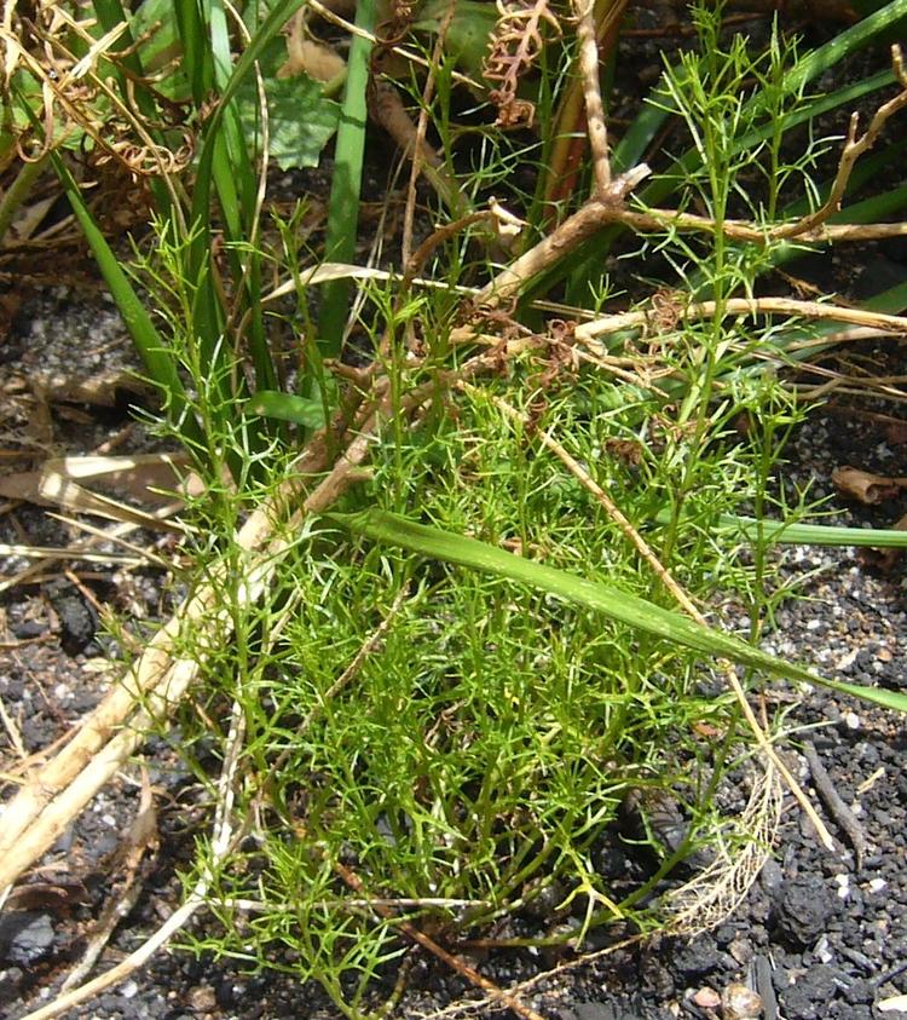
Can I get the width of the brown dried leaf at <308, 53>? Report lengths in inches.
0.9in wide.
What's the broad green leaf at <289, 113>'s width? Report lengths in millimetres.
Looks like 47mm.
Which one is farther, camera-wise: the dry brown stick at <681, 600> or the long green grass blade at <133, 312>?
It would be the long green grass blade.
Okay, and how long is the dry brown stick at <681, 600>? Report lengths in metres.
My estimate is 0.179m.
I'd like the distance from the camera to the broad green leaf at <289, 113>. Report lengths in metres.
The depth is 0.793m.
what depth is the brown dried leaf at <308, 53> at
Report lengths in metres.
Looks like 0.848m.
